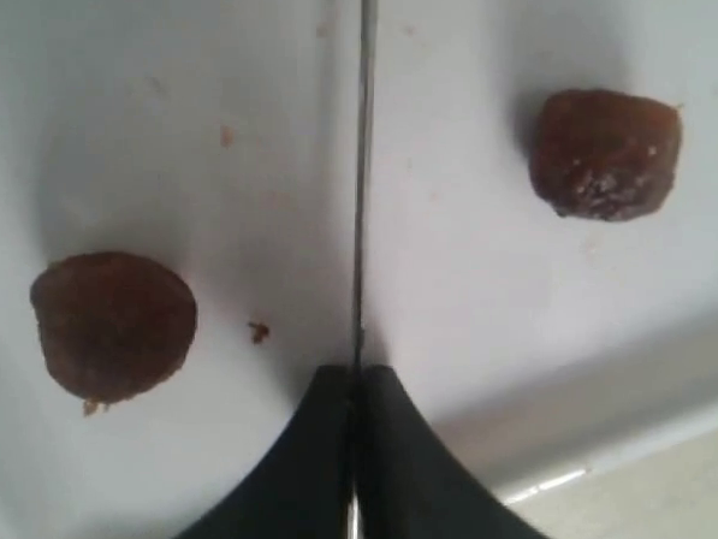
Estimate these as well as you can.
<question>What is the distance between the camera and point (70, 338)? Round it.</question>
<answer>0.10 meters</answer>
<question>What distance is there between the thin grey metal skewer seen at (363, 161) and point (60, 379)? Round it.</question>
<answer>0.06 meters</answer>
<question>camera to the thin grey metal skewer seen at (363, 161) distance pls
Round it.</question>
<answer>0.11 meters</answer>
